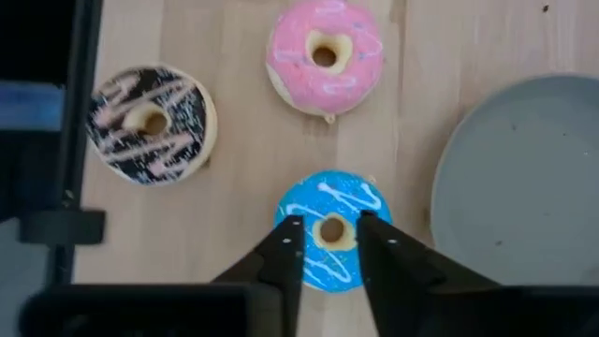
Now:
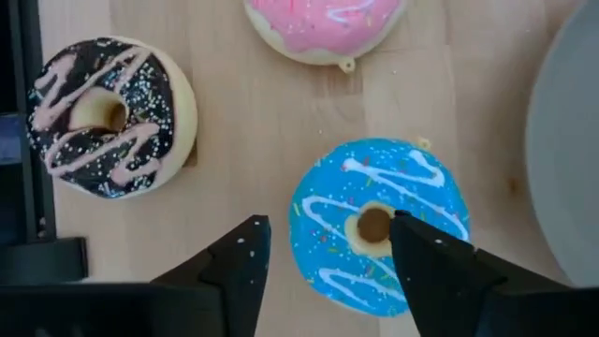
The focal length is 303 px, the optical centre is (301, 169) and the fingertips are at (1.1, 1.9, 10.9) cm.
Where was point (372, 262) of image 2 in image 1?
[326, 253]
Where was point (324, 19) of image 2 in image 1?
[320, 89]
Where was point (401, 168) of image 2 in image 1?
[355, 194]
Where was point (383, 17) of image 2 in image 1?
[358, 94]
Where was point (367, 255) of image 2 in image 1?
[324, 248]
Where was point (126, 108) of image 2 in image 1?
[169, 120]
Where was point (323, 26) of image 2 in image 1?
[319, 93]
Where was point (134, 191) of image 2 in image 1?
[163, 181]
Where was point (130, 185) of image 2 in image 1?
[162, 177]
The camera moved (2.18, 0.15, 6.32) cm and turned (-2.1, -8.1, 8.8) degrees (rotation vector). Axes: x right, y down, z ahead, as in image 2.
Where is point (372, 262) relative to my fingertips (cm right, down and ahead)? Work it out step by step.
Same point in image 1: (326, 253)
Lens distortion: small
With the camera's turn undone = (326, 253) rotated by (2.1, 8.1, -8.8) degrees = (381, 235)
Parallax in y = 235 − 262 = -27 px
Pixels from centre = 235 − 169 = 66 px
Depth = (focal length × move down − pixels from centre × move ahead) / parallax = (303 × 0.15 − 66 × 6.32) / (-27) = (45.45 − 417.12) / (-27) = -371.67 / (-27) = 13.8 cm
Right of the camera = (x − centre x) × depth / focal length = (372 − 301) × 13.8 / 303 = 3.2 cm
Down from the camera = (y − centre y) × depth / focal length = (262 − 169) × 13.8 / 303 = 4.2 cm
From the fingertips = (right, down, depth) − fingertips = (3.2, 4.2, 13.8) − (1.1, 1.9, 10.9) = (2.1, 2.3, 2.9) cm
Between the fingers? no
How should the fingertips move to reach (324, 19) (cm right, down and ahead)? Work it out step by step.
Same point in image 1: (320, 89)
Lens distortion: small
With the camera's turn undone = (320, 89) rotated by (2.1, 8.1, -8.8) degrees = (350, 70)
Parallax in y = 70 − 19 = 51 px
Pixels from centre = 70 − 169 = -99 px
Depth = (focal length × move down − pixels from centre × move ahead) / parallax = (303 × 0.15 − (-99) × 6.32) / 51 = (45.45 − (-625.68)) / 51 = 671.13 / 51 = 13.2 cm
Right of the camera = (x − centre x) × depth / focal length = (324 − 301) × 13.2 / 303 = 1.0 cm
Down from the camera = (y − centre y) × depth / focal length = (19 − 169) × 13.2 / 303 = -6.5 cm
From the fingertips = (right, down, depth) − fingertips = (1.0, -6.5, 13.2) − (1.1, 1.9, 10.9) = (-0.1, -8.4, 2.3) cm
Between the fingers? no
